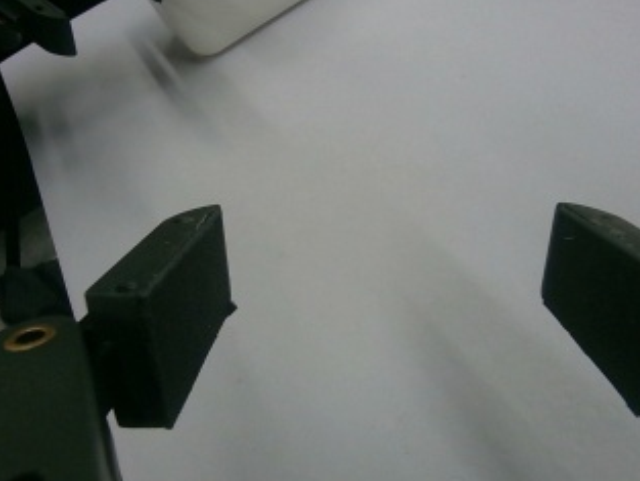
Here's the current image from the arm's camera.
Checking: how far is the spot at <66, 41> from my camera right now? Round it.
Answer:
approximately 23 cm
Camera distance of the spot at <299, 101>? Round it.
Answer:
approximately 28 cm
Could you tell me how far apart the spot at <593, 461> and the spot at <387, 250> really are? Round it.
Answer:
approximately 11 cm
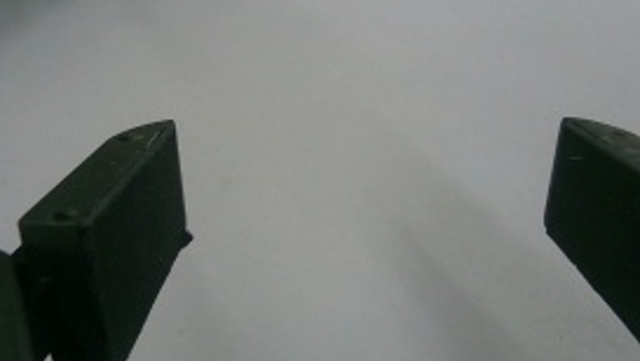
Checking: how far is the spot at <413, 240> from my camera right now? Round it.
Answer:
approximately 18 cm
Camera distance of the spot at <545, 87>? Round it.
Answer:
approximately 19 cm
Could you tell me how far apart the spot at <298, 319> and the spot at <350, 273> really are? Round it.
Answer:
approximately 2 cm
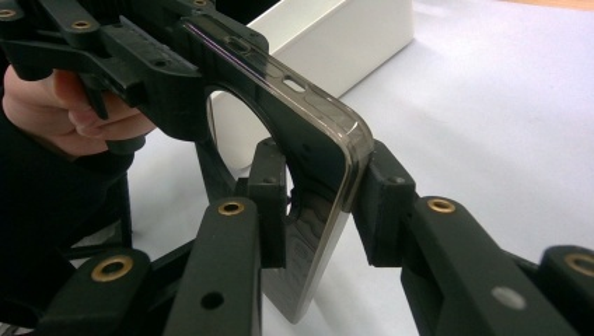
Checking: how far is the spot at <230, 56> from my camera right now? Round it.
Answer:
approximately 9 cm
Camera distance of the spot at <538, 221>? Round it.
Answer:
approximately 19 cm
Could you tell me how far apart the spot at <335, 44> and the spot at <90, 44> really are? Round it.
Answer:
approximately 24 cm
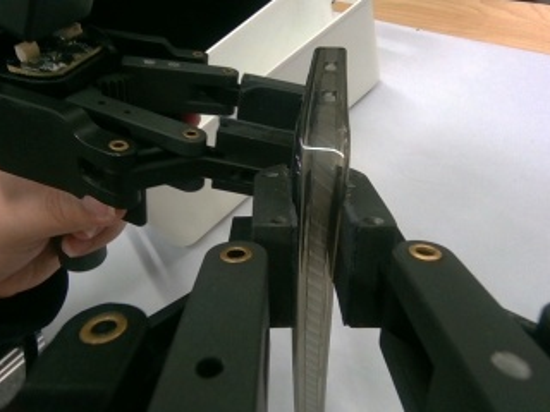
Checking: how far is the spot at <281, 242> from my camera right now? Round it.
Answer:
approximately 7 cm
Camera distance of the spot at <78, 246>? Round it.
Answer:
approximately 18 cm
Could you tell me how far apart the spot at <117, 43> and the spot at <537, 66> really are? Round it.
Answer:
approximately 34 cm
